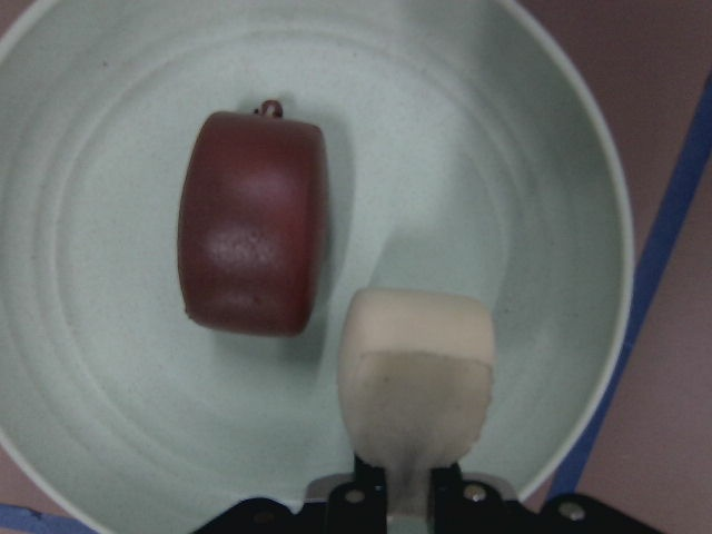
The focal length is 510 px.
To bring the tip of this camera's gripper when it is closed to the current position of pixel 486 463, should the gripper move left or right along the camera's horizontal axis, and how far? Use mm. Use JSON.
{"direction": "right", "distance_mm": 31}

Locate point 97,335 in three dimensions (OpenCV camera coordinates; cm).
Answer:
(-8.8, 2.3, 17.1)

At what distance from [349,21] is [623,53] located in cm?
8.6

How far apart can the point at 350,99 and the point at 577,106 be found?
0.212 ft

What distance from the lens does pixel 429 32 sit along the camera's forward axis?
0.145 metres

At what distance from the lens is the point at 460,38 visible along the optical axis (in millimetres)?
143

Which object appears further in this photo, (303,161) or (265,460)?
(265,460)

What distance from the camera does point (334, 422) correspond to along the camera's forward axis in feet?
0.599

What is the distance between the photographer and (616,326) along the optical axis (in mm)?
152

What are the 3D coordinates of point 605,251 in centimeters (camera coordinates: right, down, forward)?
(7.2, -0.4, 15.2)

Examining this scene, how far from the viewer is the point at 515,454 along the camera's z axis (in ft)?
0.559

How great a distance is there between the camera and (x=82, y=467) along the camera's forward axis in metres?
0.168

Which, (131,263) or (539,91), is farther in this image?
(131,263)

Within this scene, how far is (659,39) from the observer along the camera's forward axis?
159mm

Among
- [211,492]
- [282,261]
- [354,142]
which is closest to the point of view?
[282,261]

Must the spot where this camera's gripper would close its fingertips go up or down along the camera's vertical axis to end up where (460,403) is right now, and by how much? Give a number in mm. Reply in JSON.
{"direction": "up", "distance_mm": 24}

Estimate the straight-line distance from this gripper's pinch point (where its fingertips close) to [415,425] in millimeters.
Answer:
33

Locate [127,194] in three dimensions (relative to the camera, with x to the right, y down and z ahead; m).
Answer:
(-0.073, -0.023, 0.161)

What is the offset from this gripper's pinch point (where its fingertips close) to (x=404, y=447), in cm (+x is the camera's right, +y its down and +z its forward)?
(-0.1, -1.1, -2.7)

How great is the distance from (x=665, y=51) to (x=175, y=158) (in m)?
0.156

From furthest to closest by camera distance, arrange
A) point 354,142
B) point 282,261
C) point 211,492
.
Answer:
1. point 211,492
2. point 354,142
3. point 282,261

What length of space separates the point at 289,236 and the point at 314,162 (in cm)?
2.0

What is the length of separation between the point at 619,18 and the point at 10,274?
201mm

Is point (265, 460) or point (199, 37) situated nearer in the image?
point (199, 37)

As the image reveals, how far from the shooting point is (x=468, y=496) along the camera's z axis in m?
0.112

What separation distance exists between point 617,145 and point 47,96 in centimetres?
17.2

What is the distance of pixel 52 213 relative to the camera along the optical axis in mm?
158
